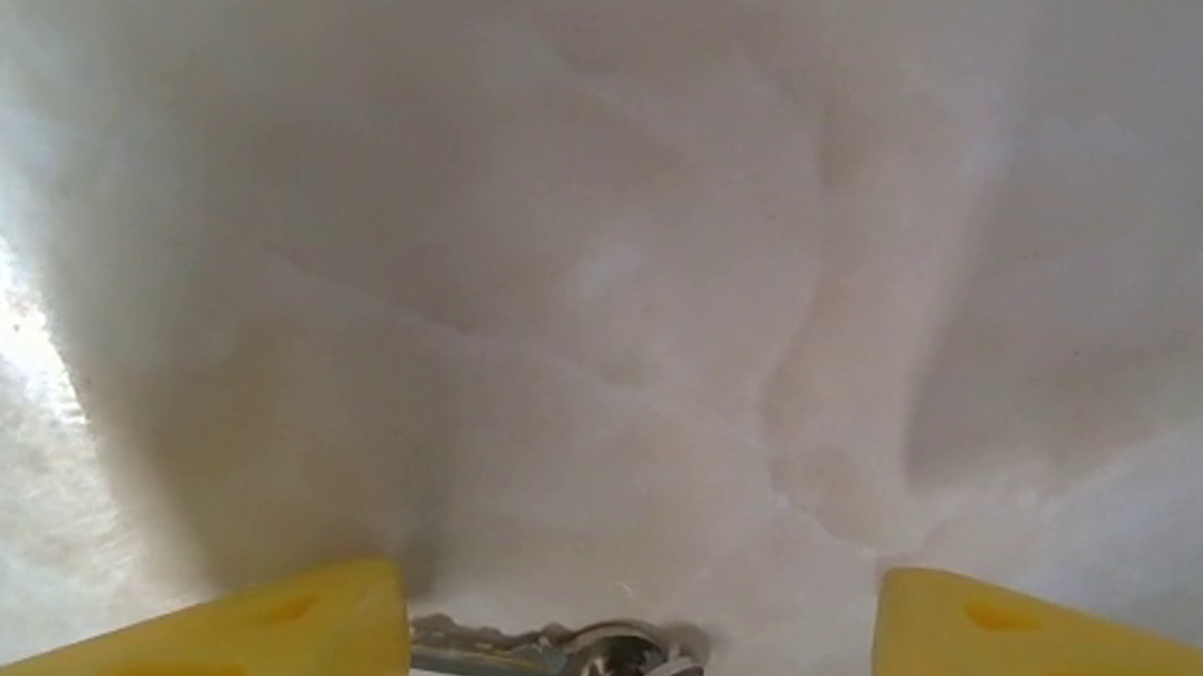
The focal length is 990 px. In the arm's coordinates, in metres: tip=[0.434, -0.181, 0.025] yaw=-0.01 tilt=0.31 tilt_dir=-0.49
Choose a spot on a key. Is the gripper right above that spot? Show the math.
Key: pixel (507, 652)
Going straight down, the gripper lands at: (621, 545)
Offset right in the image ≈ -0.012 m
Offset up in the image ≈ -0.014 m
Image right, in the arm's axes = (cos(yaw), sin(yaw)) = (cos(-0.01), sin(-0.01)) = (1.000, -0.010)
Image up, in the arm's axes = (-sin(yaw), cos(yaw)) = (0.010, 1.000)
Move = offset right × image right + offset up × image up = -0.012 × (1.000, -0.010) + (-0.014) × (0.010, 1.000) = (-0.012, -0.014) m
Target = tip + move = (0.434, -0.181) + (-0.012, -0.014) = (0.422, -0.195) m
Length of the move = √((-0.012)² + (-0.014)²) = 0.018 m
Lined up (within 0.02 m)? 0.018 < 0.02, so yes
